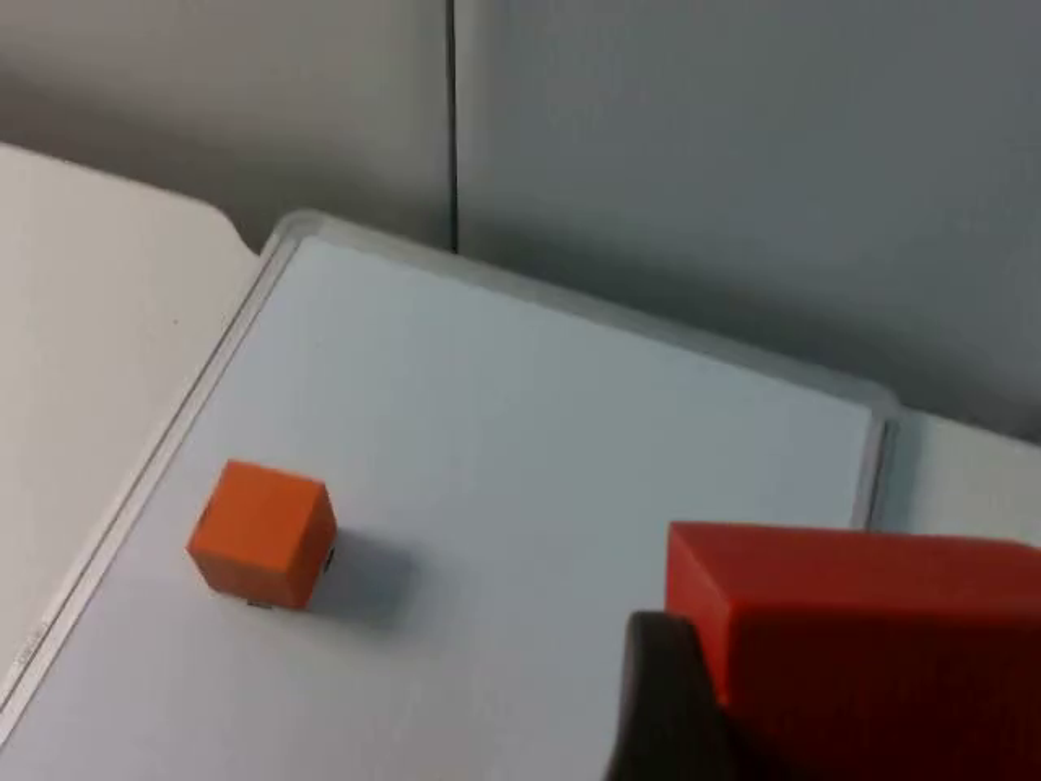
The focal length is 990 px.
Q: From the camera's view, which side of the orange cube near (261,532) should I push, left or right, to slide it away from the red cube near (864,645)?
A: right
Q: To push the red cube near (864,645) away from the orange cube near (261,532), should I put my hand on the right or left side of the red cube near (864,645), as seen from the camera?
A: left
